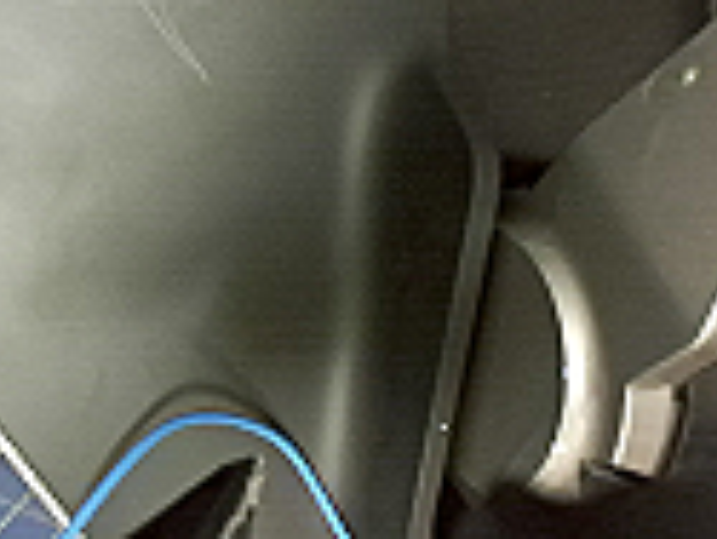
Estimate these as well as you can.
1. How far is the surface at (547, 43) from the surface at (433, 295)? Answer in a sentence.
I get 15.7 cm.
2. How far does the camera sit from the surface at (180, 174)? Tell me briefly.
Approximately 18.1 cm.
3. Checking: how far is the surface at (54, 31) from my camera right now? Answer in a sentence.
I'd say 16.2 cm.
4. How much distance separates the camera from the surface at (43, 312)? Tell me briefly.
About 16.9 cm from the camera.
5. Tell me how far it is between the surface at (318, 438) and the surface at (180, 174). Tell me briefly.
About 11.7 cm apart.
6. Where along the depth axis is the surface at (295, 215), counting from the camera? Answer in a sentence.
I'd estimate 19.7 cm.
7. Identify whichever of the surface at (318, 438) and the surface at (547, 43) lies farther from the camera. Tell me briefly.
Looks like the surface at (547, 43).
8. How far does the camera sit from the surface at (433, 295)? Answer in a sentence.
It's roughly 18.8 cm from the lens.
